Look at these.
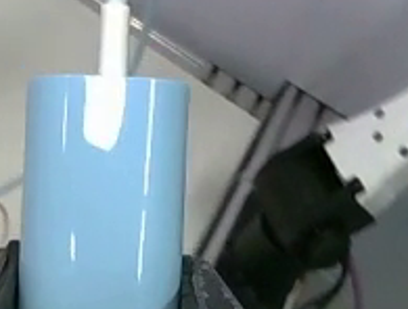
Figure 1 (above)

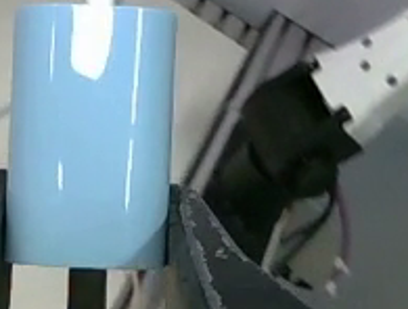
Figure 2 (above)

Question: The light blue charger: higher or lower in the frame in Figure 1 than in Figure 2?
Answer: lower

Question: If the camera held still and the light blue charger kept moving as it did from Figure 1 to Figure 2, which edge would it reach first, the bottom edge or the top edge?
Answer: the top edge

